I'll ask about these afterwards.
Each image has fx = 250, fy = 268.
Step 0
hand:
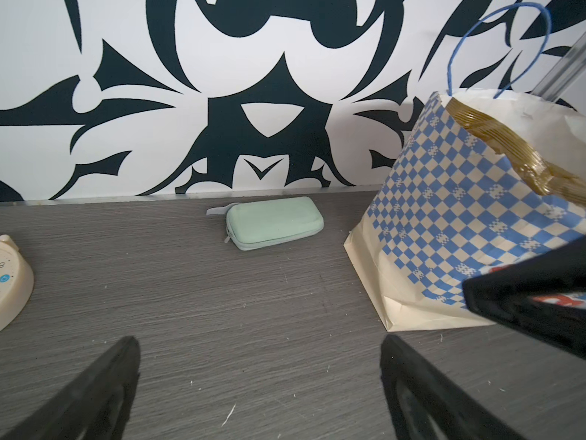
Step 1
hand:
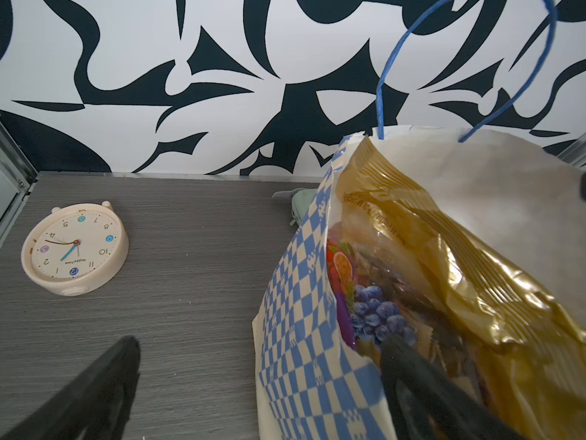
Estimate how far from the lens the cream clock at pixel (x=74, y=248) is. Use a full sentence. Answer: The distance between the lens and the cream clock at pixel (x=74, y=248) is 14.0 in.
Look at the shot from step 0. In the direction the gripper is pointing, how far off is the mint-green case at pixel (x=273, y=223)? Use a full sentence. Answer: In the gripper's forward direction, the gap from the tips to the mint-green case at pixel (x=273, y=223) measures 12.6 in.
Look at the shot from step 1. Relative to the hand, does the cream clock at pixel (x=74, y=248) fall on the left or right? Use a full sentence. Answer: To bring the tool in line with the cream clock at pixel (x=74, y=248), nudge it left.
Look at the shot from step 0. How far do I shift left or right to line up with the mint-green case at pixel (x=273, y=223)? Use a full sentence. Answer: The side offset from the fingertips to the mint-green case at pixel (x=273, y=223) works out to 1.3 in to the right.
